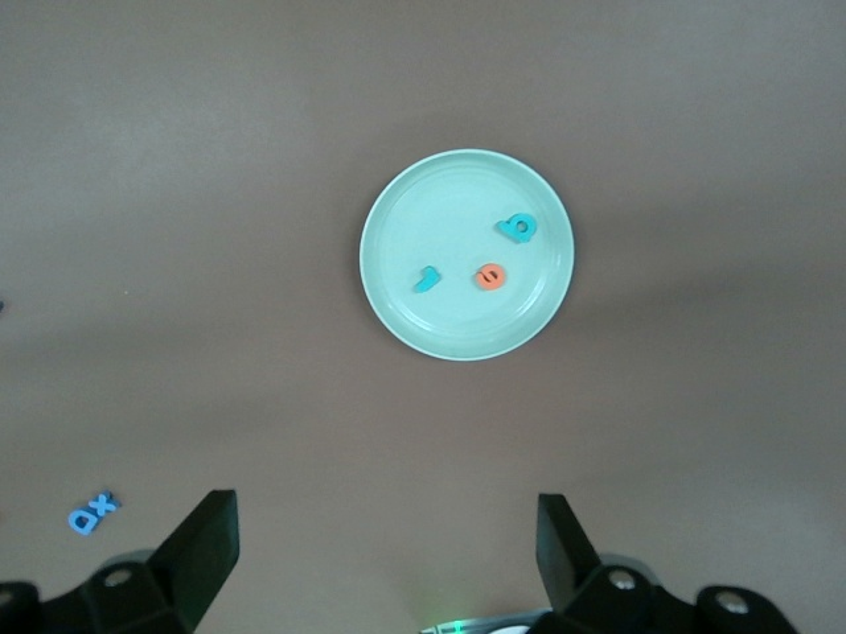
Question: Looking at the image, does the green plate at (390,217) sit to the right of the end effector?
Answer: No

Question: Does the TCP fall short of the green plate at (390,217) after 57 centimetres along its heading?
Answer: No

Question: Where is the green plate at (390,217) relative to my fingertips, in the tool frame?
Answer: 1.9 centimetres left; 11.8 centimetres up; 33.0 centimetres forward

